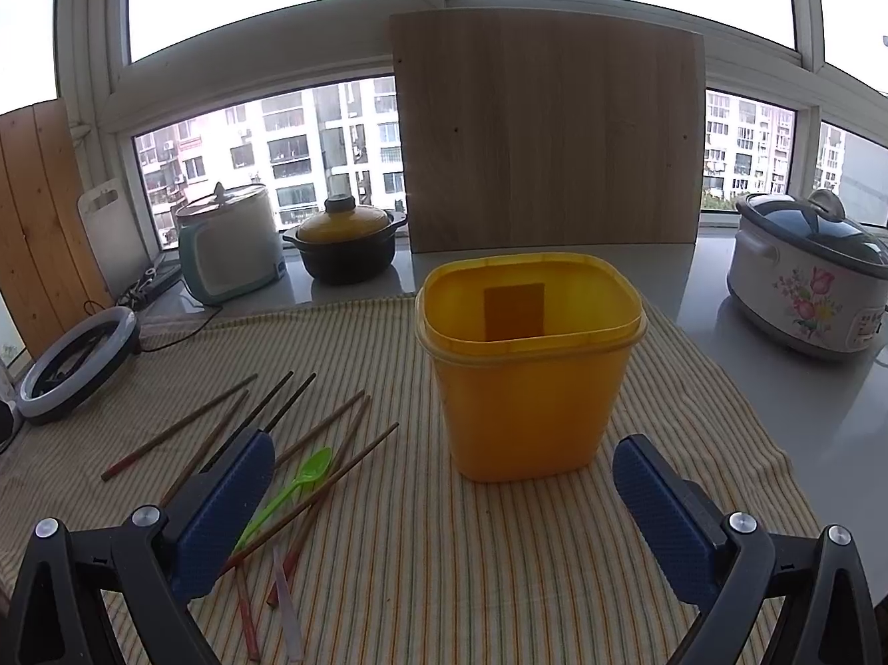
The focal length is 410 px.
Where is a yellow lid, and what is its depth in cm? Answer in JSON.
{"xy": [343, 223], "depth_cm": 58.5}
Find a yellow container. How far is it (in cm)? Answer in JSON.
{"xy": [528, 340], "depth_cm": 21.3}
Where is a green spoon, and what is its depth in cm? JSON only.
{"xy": [317, 463], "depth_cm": 31.5}
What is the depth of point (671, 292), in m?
0.531
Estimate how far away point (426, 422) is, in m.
0.360
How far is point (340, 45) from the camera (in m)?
0.558
